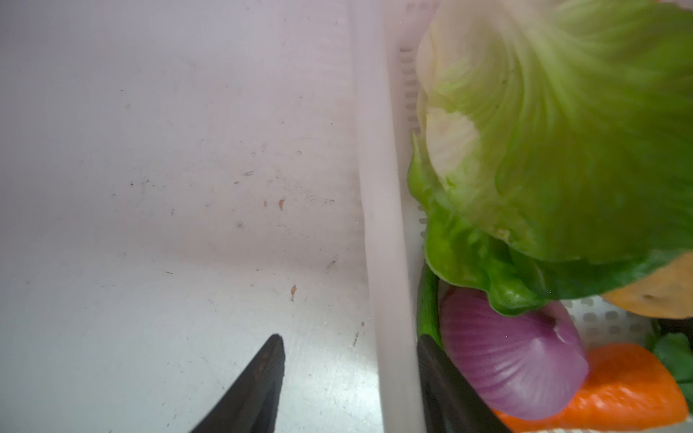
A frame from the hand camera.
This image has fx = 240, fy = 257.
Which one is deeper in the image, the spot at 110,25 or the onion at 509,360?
the spot at 110,25

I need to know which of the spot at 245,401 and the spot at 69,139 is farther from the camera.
the spot at 69,139

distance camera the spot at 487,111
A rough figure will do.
10 cm

